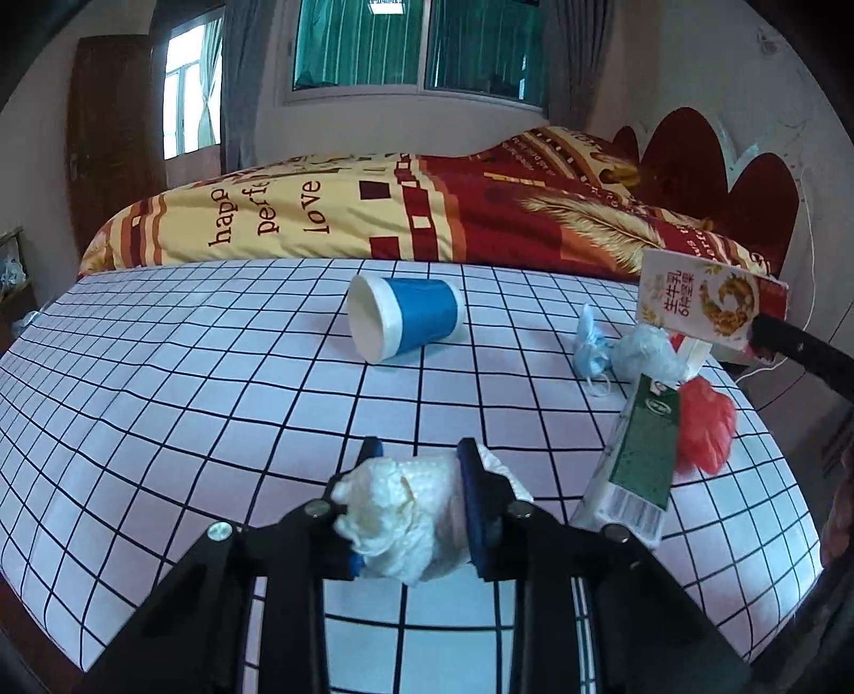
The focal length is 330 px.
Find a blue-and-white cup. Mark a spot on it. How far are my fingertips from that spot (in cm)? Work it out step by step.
Where the fingertips would meet: pixel (416, 449), depth ~ 13.1 cm
Blue-and-white cup: pixel (395, 316), depth ~ 23.6 cm
Ahead = object depth - fingertip depth = 23.6 - 13.1 = 10.5 cm
Right of the fingertips ~ -1.5 cm
Down from the fingertips ~ -6.9 cm
Total distance = sqrt(ahead**2 + right**2 + down**2) = sqrt(10.5**2 + (-1.5)**2 + (-6.9)**2) = 12.7 cm
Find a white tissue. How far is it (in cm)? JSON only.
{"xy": [404, 519], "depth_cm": 8.2}
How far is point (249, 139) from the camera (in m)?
1.411
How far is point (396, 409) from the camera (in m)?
0.230
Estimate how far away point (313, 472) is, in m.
0.183
